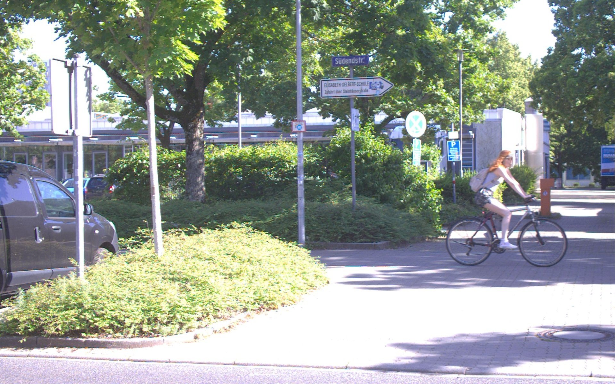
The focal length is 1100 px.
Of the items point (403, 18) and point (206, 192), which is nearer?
point (403, 18)

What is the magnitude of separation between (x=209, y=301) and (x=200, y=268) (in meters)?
0.78

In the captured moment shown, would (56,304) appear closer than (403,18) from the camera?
Yes

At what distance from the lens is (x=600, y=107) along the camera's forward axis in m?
53.8

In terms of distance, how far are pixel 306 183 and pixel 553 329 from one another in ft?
40.5

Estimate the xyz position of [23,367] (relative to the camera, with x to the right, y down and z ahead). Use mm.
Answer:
(-2443, 1551, 9525)

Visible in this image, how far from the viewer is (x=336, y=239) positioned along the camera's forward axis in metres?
19.3

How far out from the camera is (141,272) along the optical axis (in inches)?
450

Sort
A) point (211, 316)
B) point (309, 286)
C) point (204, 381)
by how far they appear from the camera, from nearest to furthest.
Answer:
point (204, 381) < point (211, 316) < point (309, 286)

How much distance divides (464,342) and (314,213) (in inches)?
368

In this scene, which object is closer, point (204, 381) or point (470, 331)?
point (204, 381)

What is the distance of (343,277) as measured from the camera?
49.3ft

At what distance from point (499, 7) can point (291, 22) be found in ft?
54.6

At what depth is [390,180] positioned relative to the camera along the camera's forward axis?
22.4 m

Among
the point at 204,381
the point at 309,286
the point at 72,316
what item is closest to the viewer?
the point at 204,381

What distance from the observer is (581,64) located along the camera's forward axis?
48544 millimetres

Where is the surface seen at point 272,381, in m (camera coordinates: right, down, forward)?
(-0.26, 1.54, 8.75)

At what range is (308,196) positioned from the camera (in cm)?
1900

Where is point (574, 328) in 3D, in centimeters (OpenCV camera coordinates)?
(271, 141, 1102)

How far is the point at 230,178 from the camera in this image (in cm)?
2341

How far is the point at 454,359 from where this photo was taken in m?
9.69

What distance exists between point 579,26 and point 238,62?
3498 cm

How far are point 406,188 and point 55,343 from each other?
542 inches
